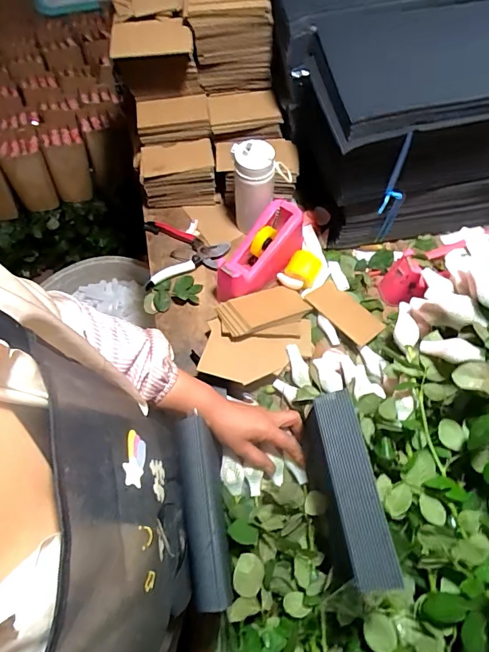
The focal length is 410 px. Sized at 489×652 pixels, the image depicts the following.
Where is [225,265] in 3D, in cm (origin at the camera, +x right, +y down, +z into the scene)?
(-3.2, -10.5, 72.4)

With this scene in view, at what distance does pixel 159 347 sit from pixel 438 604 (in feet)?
1.465

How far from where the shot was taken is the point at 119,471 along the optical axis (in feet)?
1.069

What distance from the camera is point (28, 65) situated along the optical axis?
175.8 cm

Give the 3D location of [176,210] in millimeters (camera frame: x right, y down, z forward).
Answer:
(-148, -251, 906)

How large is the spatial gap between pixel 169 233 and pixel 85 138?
91.4cm

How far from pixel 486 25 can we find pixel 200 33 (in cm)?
49.2

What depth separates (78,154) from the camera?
1534 millimetres

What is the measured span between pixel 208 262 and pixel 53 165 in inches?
41.43

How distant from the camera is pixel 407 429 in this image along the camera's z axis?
22.61 inches

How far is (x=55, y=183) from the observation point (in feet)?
5.148

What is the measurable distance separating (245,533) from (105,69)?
1.820 m

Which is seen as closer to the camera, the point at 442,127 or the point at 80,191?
the point at 442,127

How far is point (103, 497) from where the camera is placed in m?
0.299

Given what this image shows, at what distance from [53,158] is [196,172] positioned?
3.136 feet

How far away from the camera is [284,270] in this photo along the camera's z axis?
798mm

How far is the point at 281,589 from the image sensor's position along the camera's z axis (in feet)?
1.822

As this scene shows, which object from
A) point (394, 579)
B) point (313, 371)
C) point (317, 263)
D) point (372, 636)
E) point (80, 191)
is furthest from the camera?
point (80, 191)

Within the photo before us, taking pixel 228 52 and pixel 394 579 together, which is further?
pixel 228 52

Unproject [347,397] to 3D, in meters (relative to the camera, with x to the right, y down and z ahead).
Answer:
(0.124, 0.087, 0.501)

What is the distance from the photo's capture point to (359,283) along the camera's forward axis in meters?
0.802

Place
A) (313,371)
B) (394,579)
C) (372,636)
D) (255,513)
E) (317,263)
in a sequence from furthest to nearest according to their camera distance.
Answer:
1. (317,263)
2. (313,371)
3. (255,513)
4. (372,636)
5. (394,579)

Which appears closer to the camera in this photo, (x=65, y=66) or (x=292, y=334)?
(x=292, y=334)
